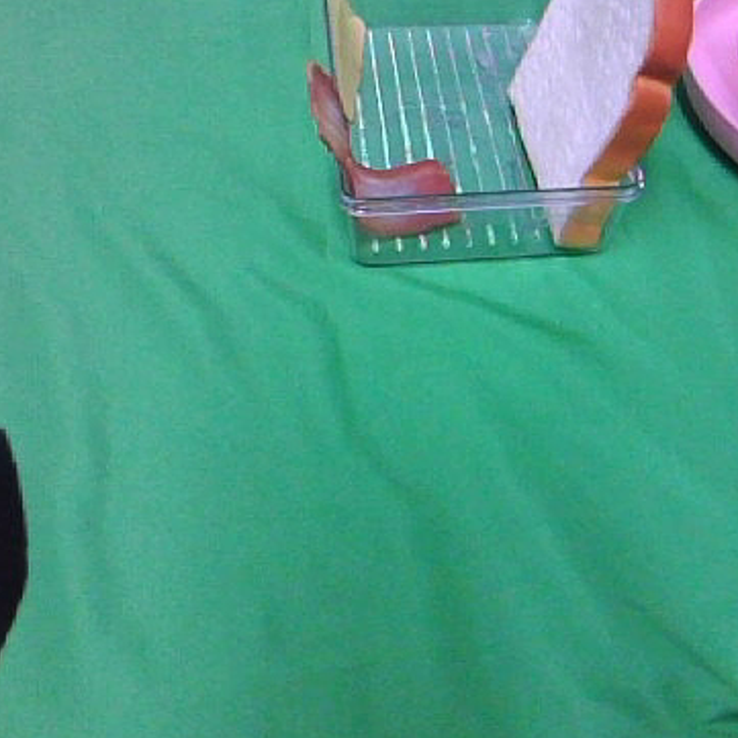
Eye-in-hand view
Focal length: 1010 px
up or down in the picture so the gripper points at the green cloth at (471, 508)
=> down
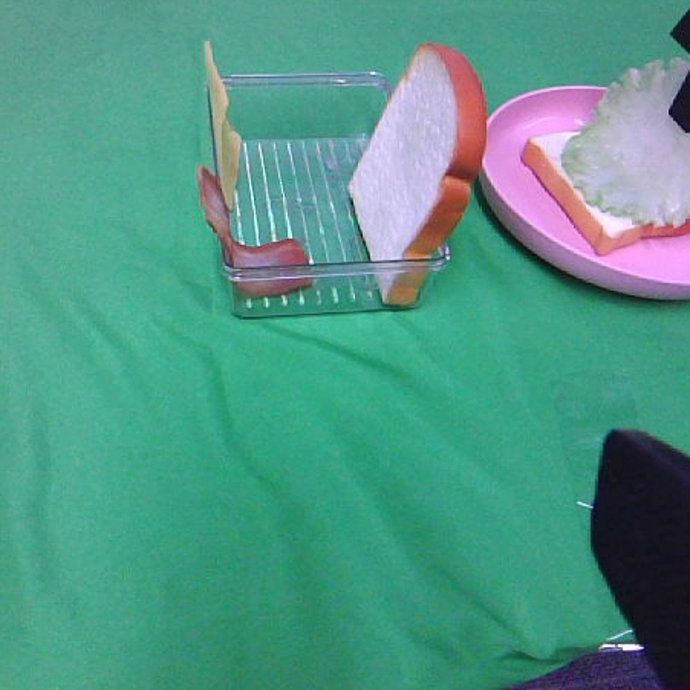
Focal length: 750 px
up or down in the picture so the gripper points at the green cloth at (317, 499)
=> down
